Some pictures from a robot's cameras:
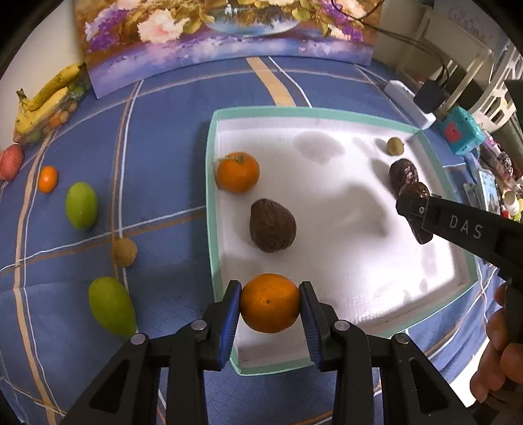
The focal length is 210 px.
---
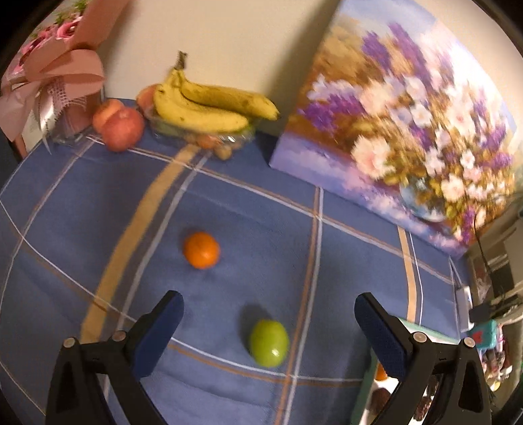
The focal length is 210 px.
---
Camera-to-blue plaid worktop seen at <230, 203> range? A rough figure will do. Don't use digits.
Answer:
twenty-eight centimetres
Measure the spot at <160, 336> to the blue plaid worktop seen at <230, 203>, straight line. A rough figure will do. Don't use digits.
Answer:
twenty-two centimetres
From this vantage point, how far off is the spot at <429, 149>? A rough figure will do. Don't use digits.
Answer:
twenty-five centimetres
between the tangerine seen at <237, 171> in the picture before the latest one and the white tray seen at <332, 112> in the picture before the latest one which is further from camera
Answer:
the white tray
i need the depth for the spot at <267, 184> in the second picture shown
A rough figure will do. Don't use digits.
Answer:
thirty-two centimetres
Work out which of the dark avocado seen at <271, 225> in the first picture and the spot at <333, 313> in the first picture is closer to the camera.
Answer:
the spot at <333, 313> in the first picture
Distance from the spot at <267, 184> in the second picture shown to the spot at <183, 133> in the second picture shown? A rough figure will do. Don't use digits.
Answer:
sixteen centimetres
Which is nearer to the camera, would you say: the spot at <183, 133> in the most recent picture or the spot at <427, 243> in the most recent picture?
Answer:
the spot at <183, 133> in the most recent picture
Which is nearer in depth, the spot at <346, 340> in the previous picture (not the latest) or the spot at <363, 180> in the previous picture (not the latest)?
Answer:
the spot at <346, 340> in the previous picture (not the latest)
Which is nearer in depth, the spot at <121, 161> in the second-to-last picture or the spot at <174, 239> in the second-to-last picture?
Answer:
the spot at <174, 239> in the second-to-last picture
